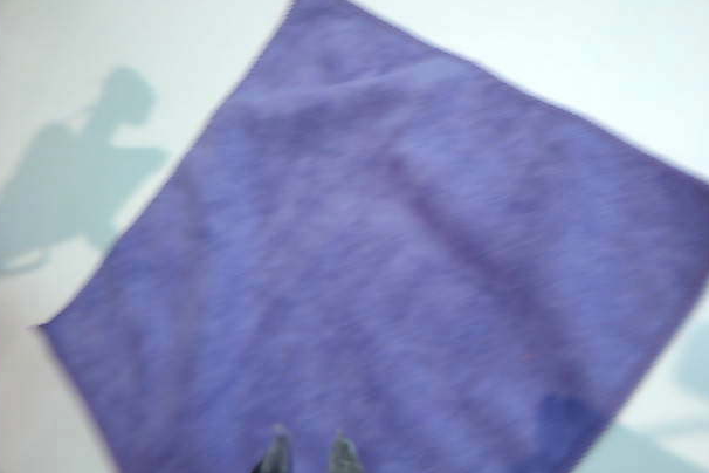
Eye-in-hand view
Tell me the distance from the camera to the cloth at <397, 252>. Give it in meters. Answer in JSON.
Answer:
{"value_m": 0.272}
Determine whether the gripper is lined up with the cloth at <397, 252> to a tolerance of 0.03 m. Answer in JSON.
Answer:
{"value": false}
